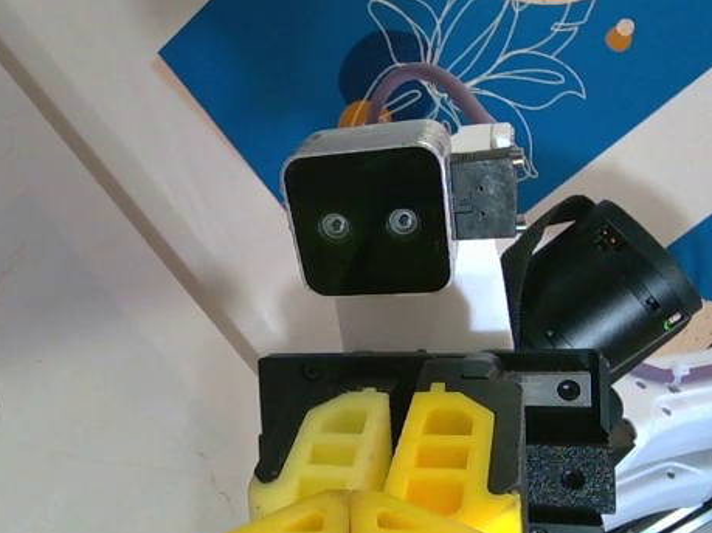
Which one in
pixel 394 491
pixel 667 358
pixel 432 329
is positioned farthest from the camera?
pixel 667 358

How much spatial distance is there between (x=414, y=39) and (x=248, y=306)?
361 millimetres

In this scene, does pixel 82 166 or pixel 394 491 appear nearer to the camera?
pixel 394 491

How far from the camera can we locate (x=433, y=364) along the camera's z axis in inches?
6.21

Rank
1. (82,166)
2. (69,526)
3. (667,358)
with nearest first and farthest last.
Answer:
(69,526), (667,358), (82,166)

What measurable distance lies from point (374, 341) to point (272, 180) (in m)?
0.560

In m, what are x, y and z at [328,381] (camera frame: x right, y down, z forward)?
(-0.008, 0.032, 0.170)

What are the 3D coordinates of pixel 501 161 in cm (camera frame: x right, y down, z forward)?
(3.6, -2.5, 15.1)

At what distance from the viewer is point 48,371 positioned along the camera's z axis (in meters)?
0.409

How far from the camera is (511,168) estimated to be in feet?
0.499

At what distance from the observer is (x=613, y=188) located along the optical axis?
2.200ft

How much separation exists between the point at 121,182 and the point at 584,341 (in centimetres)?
64.7

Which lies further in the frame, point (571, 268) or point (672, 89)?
point (672, 89)

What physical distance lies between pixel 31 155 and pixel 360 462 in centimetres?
57.9

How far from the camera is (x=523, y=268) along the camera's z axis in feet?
0.786

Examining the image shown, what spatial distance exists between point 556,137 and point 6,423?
22.87 inches

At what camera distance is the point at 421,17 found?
67.8 cm

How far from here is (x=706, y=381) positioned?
14.37 inches

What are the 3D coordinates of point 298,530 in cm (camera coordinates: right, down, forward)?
(-0.7, 3.4, 7.7)

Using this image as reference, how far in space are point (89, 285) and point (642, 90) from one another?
58.4 cm

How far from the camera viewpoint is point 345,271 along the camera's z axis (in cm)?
16.8

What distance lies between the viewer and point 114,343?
49.2 cm

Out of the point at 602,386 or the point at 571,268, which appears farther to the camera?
the point at 571,268
